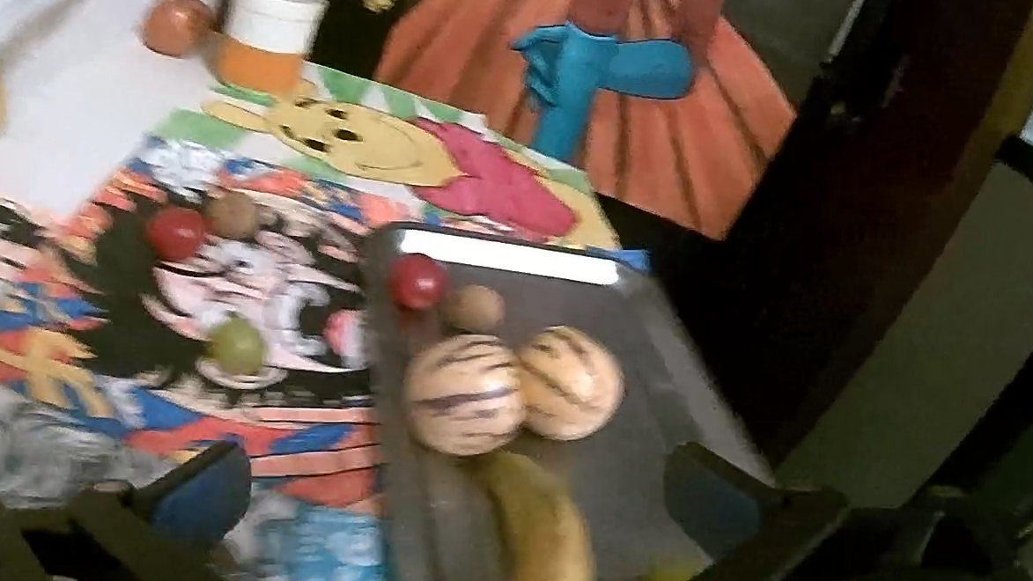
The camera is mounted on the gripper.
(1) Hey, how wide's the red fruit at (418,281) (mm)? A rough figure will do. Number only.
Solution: 31
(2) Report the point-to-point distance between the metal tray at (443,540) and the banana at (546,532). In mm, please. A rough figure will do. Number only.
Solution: 41
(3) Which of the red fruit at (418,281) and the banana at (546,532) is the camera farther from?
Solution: red fruit
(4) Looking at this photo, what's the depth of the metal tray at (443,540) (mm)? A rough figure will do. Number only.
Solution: 240
